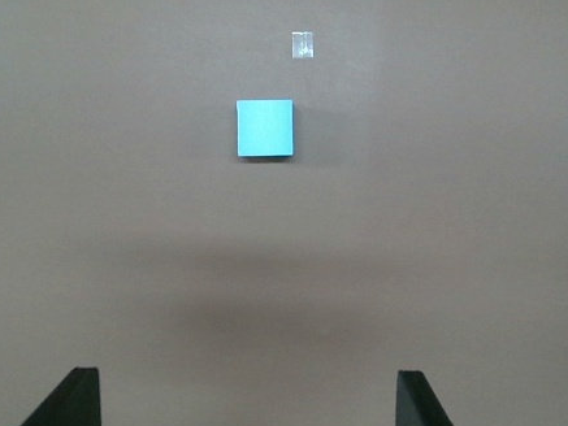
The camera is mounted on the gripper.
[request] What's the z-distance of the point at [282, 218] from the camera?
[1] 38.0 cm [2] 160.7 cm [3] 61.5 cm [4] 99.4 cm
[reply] 3
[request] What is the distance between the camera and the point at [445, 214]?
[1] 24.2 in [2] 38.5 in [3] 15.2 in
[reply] 1
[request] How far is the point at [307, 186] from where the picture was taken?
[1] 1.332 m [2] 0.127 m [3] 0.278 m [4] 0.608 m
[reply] 4
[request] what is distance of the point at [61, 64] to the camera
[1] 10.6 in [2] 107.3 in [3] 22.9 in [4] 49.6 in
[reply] 3
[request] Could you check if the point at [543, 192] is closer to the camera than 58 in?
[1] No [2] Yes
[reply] 2
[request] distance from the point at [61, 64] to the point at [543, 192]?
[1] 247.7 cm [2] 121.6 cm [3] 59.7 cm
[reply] 3
